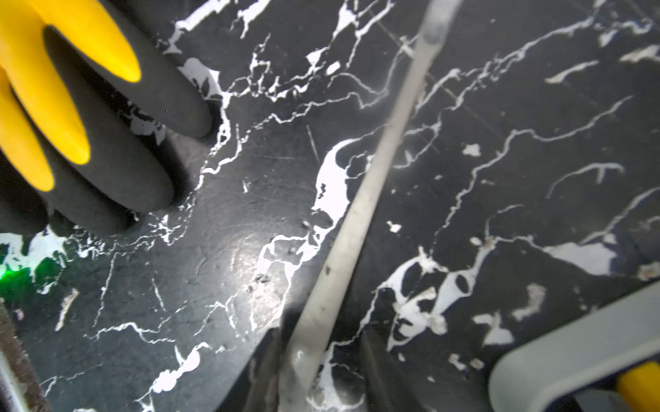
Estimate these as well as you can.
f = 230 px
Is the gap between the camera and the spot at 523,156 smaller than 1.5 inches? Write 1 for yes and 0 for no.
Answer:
0
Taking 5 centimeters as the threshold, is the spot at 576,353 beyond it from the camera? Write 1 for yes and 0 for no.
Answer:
1
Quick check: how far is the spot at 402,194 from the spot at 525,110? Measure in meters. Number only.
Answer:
0.055
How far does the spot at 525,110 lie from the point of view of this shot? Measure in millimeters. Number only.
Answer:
89
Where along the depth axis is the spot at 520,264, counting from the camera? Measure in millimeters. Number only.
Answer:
88
